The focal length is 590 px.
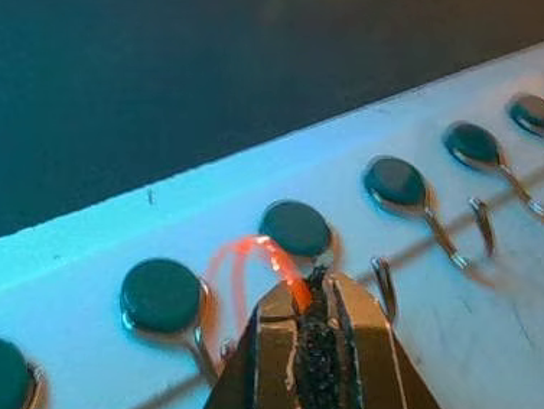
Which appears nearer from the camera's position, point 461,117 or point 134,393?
point 134,393

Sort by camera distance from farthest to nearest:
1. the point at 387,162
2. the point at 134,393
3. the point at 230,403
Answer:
the point at 387,162
the point at 134,393
the point at 230,403

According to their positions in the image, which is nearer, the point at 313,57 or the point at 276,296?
the point at 276,296

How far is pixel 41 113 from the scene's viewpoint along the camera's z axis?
8.03 inches

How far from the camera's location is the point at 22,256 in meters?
0.163

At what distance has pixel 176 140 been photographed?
8.29 inches

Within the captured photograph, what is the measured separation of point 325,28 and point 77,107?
13.5cm

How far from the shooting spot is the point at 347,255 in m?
0.192

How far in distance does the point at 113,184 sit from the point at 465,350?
4.76 inches

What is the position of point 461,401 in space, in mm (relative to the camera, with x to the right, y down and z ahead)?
(53, 55, 171)

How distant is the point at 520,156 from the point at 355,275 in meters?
0.106

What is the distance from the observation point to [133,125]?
0.692ft

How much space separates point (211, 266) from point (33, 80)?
0.105 metres

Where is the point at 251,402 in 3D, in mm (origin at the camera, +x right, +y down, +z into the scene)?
(-3, 26, 78)

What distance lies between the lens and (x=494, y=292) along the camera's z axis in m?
0.199

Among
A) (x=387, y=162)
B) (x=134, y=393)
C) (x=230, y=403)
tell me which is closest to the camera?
(x=230, y=403)

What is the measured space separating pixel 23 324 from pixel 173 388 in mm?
43

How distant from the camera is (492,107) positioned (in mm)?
269

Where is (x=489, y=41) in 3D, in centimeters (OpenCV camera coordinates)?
(11.3, -8.5, 31.3)

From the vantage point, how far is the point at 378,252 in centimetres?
19.6

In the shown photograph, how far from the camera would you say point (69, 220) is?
0.575 ft

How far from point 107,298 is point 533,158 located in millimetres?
183
